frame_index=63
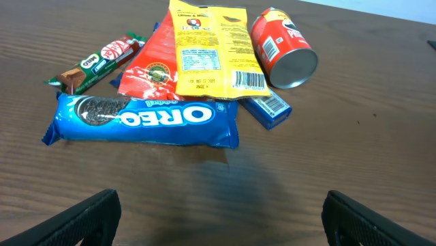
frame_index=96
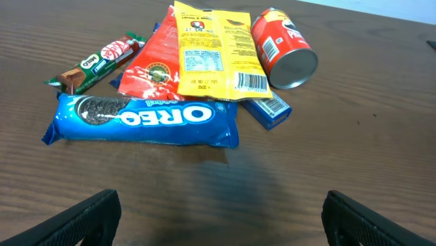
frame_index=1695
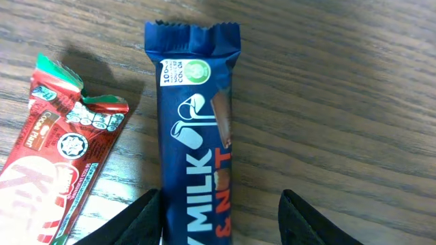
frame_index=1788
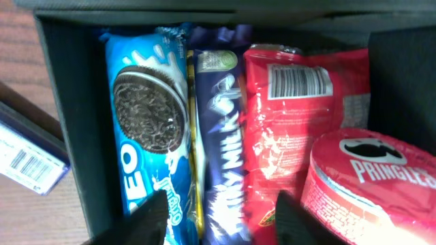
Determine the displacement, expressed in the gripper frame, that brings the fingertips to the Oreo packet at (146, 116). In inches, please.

left: 1.5 inches, up: 0.9 inches, forward: 1.4 inches

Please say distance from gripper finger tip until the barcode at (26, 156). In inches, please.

5.9 inches

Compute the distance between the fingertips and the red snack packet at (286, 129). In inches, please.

2.7 inches

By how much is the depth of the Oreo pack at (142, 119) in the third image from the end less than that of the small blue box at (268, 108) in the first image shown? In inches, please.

2.2 inches

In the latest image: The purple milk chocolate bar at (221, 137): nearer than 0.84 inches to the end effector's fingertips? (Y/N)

N

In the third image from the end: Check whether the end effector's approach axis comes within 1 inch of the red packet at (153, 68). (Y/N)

N

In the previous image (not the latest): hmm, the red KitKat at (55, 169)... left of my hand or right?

left

